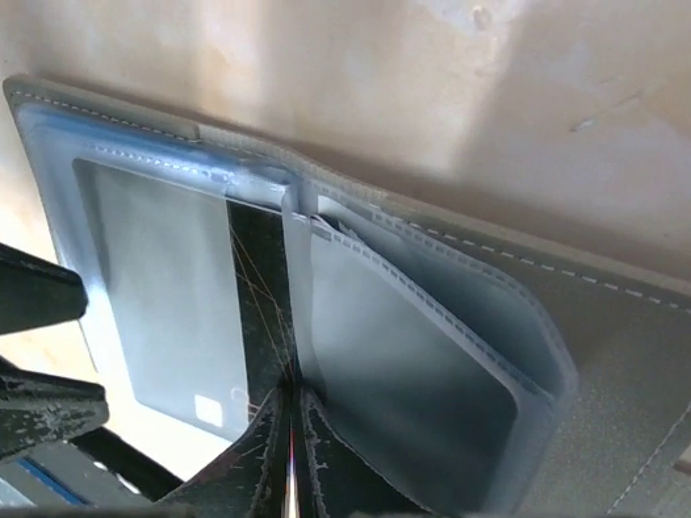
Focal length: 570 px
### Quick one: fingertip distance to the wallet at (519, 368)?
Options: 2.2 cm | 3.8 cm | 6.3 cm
6.3 cm

